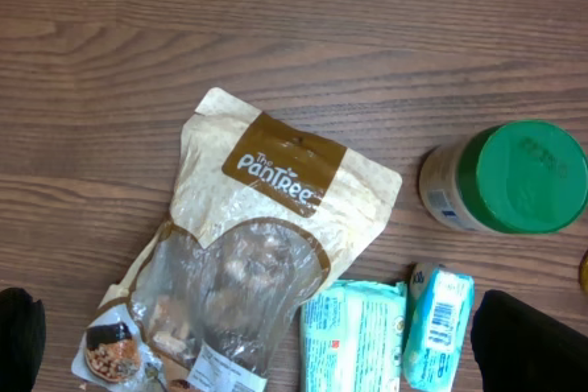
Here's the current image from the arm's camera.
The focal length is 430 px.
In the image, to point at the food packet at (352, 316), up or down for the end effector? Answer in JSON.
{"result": "down"}

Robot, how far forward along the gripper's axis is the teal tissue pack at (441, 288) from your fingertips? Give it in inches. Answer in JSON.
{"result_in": 5.4}

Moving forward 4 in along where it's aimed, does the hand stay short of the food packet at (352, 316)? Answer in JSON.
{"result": true}

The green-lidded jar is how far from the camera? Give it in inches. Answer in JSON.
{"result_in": 9.5}

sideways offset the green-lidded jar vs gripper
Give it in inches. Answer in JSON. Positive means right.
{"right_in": 5.8}

